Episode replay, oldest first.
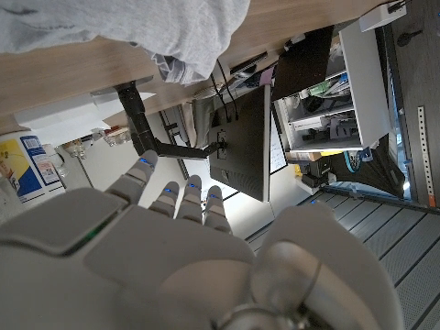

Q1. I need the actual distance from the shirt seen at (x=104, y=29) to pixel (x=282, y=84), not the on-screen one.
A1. roughly 32.5 inches

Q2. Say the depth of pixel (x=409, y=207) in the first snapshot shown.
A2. roughly 76.0 inches

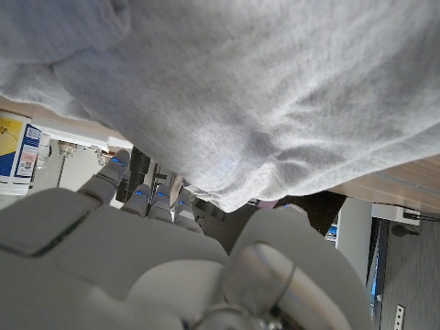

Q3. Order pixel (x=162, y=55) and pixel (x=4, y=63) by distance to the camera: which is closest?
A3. pixel (x=162, y=55)

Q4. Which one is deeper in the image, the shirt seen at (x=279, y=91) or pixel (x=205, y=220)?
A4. pixel (x=205, y=220)

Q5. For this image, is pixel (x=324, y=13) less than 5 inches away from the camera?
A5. yes

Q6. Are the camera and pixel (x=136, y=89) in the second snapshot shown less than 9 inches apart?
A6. yes

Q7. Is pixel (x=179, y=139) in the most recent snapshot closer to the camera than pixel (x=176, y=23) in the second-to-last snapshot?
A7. yes

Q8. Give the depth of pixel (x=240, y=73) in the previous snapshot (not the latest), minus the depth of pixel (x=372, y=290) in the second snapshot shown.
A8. -36.5 inches

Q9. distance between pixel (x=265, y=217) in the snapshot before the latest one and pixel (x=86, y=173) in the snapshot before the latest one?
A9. roughly 80.7 inches

